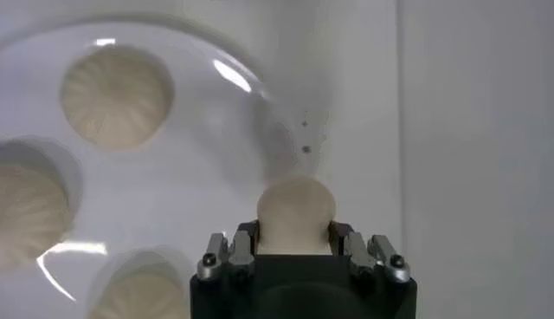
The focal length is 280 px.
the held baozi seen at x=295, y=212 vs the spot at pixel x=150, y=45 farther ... The spot at pixel x=150, y=45.
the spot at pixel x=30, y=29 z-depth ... 25.8 centimeters.
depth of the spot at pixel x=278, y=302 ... 12.7 centimeters.
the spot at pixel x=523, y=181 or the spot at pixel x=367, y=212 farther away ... The spot at pixel x=523, y=181.
